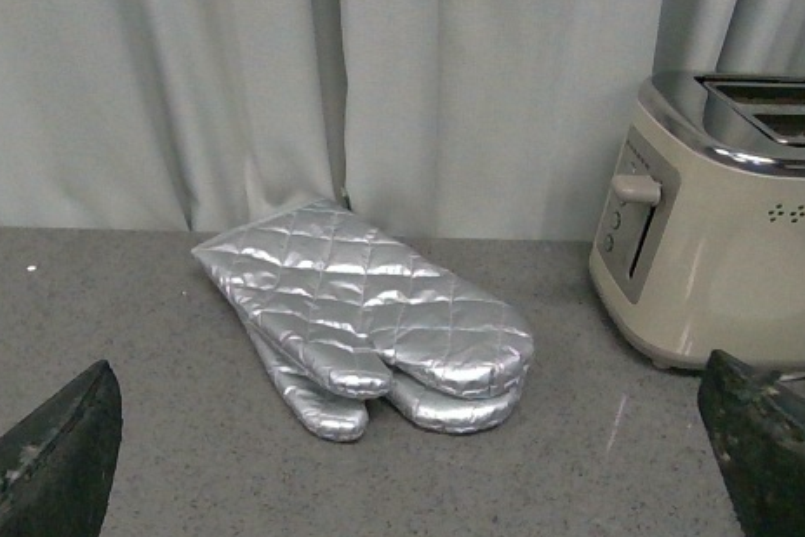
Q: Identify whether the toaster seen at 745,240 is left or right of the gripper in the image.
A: Right.
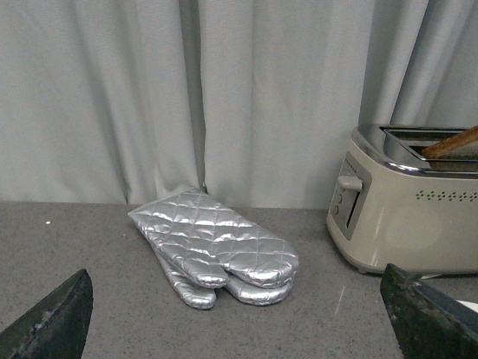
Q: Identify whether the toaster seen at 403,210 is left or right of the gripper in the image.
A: Right.
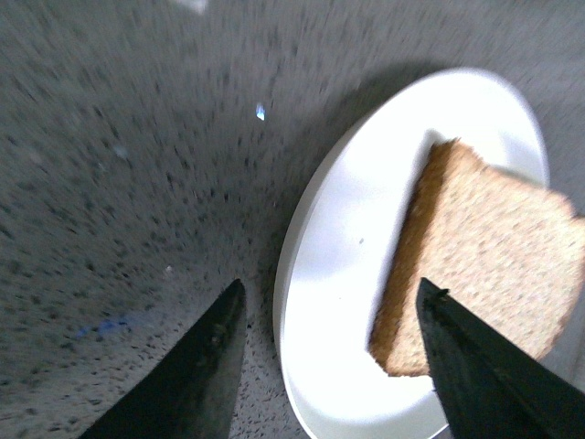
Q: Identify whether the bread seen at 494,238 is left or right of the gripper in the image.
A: Right.
